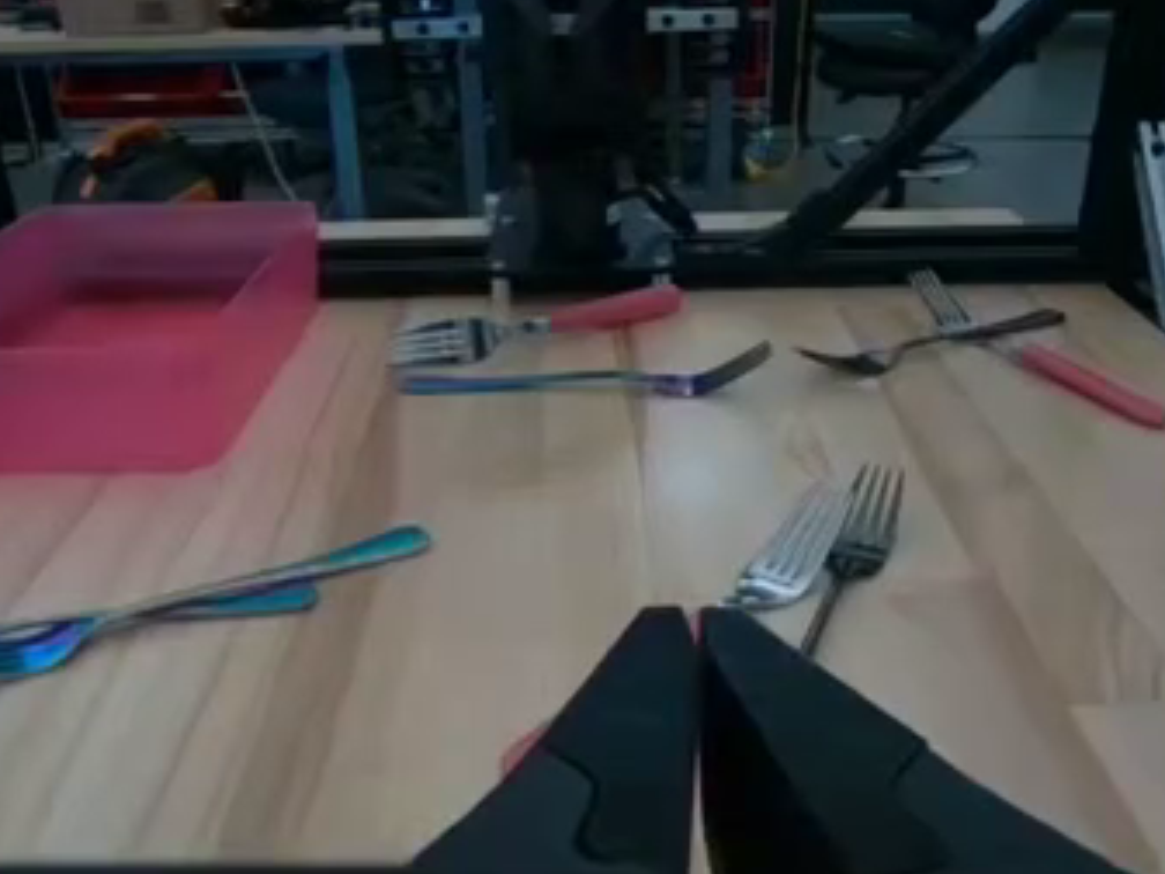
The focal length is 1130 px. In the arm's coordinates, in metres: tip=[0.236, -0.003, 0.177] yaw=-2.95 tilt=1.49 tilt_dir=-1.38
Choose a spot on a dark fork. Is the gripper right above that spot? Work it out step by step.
Dark fork: pixel (872, 511)
Spot straight below the gripper: below the image
Gap right in the image ≈ 0.100 m
Gap up in the image ≈ 0.349 m
Image right, in the arm's axes = (cos(yaw), sin(yaw)) = (cos(-2.95), sin(-2.95)) = (-0.982, -0.190)
Image up, in the arm's axes = (-sin(yaw), cos(yaw)) = (0.190, -0.982)
Move = gap right · image right + gap up · image up = 0.100 · (-0.982, -0.190) + 0.349 · (0.190, -0.982) = (-0.032, -0.362) m
New position = tip + move = (0.236, -0.003) + (-0.032, -0.362) = (0.204, -0.365) m
Length of the move = √((-0.032)² + (-0.362)²) = 0.363 m
Lined up (within 0.02 m)? 0.363 ≥ 0.02, so no
